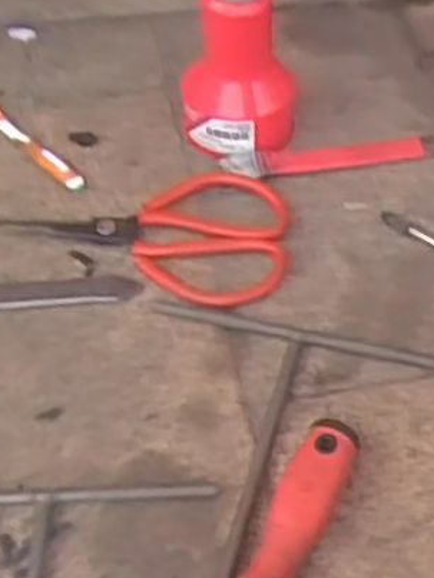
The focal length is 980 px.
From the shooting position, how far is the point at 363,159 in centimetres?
68.3

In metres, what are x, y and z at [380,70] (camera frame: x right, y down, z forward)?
(0.121, -0.161, 0.734)

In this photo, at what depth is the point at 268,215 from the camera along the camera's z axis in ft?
2.117

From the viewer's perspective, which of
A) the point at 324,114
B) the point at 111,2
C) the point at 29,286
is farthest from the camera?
the point at 111,2

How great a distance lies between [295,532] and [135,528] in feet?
0.290

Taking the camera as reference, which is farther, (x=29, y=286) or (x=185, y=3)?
(x=185, y=3)

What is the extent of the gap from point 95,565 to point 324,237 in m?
0.265

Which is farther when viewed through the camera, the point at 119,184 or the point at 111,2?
the point at 111,2

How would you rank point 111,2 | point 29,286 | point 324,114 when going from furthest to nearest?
point 111,2 > point 324,114 > point 29,286

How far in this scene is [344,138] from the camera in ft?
2.292

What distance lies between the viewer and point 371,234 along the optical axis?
0.642 metres

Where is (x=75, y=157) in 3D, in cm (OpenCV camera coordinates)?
(-9.5, -8.8, 68.9)

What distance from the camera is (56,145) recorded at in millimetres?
696

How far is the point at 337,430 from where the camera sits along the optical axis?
0.511m

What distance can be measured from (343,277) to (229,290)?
73mm

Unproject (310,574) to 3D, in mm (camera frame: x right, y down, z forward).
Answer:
(48, 147, 491)

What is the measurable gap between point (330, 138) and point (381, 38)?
0.115 m

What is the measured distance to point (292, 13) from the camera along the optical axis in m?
0.790

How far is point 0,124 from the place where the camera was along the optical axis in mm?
704

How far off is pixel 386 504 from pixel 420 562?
0.038m

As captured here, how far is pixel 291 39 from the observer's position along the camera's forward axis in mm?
759

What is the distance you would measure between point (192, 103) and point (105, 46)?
0.136 meters

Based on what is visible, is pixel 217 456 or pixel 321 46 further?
pixel 321 46
